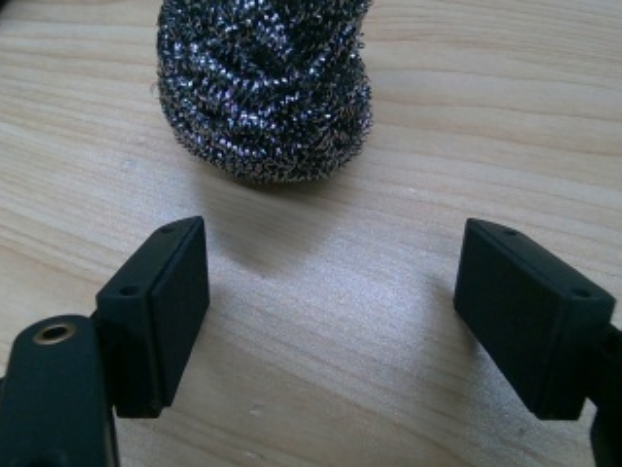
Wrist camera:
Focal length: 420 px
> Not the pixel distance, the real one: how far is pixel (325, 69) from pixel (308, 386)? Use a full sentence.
The Euclidean distance from pixel (325, 69) to pixel (308, 386) measures 7.2 cm.
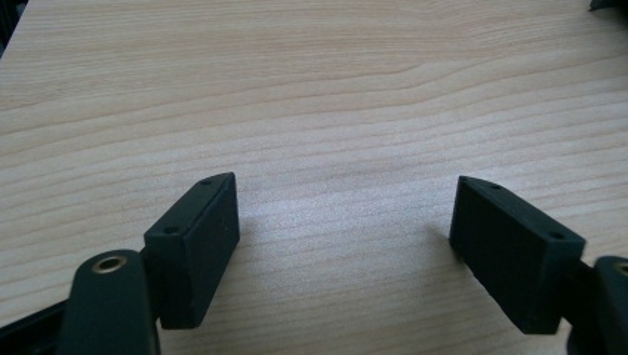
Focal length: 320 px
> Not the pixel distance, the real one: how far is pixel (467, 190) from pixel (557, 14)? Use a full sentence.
The Euclidean distance from pixel (467, 190) to pixel (557, 14) measures 15.0 cm.
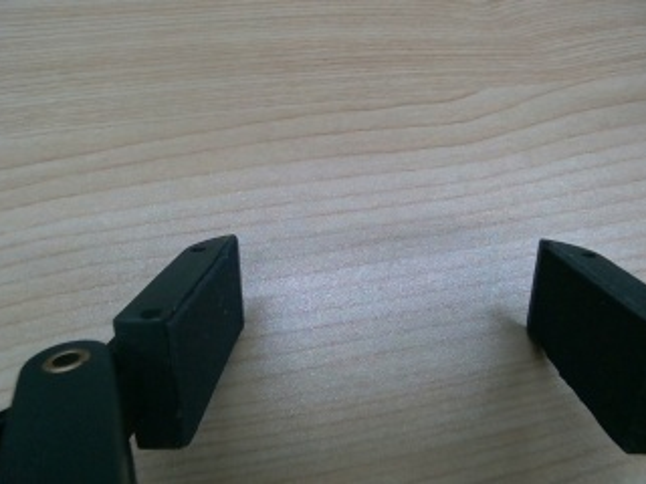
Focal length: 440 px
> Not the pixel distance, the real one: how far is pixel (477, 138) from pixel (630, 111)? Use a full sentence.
The Euclidean distance from pixel (477, 138) to pixel (630, 111) measures 5.5 cm.
